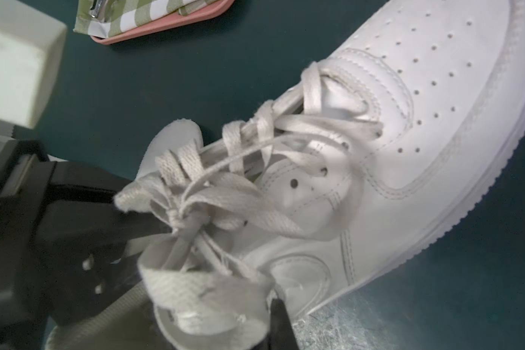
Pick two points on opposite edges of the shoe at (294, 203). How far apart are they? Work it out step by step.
True span ≈ 10.4 cm
Opposite edges: (238, 121), (353, 289)
Apparent span = sqrt((353 - 238)^2 + (289 - 121)^2) = 204 px
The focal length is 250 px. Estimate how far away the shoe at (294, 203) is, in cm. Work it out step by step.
Distance from the camera = focal length * true span / apparent span = 250 * 10.4 / 204 = 12.7 cm
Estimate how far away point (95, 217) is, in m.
0.124
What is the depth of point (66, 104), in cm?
35.0
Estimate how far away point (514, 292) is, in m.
0.153
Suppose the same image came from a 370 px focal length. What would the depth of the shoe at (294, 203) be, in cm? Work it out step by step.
Distance from the camera = focal length * true span / apparent span = 370 * 10.4 / 204 = 18.9 cm
